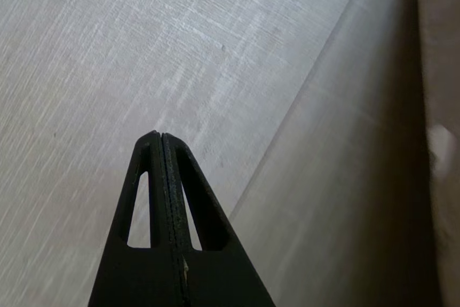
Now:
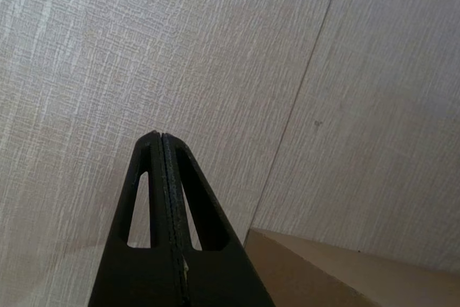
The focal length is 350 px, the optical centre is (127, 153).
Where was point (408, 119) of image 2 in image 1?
out of view
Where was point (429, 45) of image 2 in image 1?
out of view
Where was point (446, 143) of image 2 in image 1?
out of view
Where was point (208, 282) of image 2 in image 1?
on the gripper
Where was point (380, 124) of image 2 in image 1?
out of view
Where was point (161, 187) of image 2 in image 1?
on the gripper
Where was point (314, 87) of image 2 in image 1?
out of view
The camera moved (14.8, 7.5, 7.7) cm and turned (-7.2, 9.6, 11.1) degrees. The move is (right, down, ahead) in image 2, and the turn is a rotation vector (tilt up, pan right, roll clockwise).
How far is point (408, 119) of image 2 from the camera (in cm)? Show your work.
Match in image 1: out of view, so can't triangulate
Estimated depth ≈ 17.6 cm
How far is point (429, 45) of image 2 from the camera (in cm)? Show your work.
Match in image 1: out of view, so can't triangulate
Estimated depth ≈ 17.5 cm
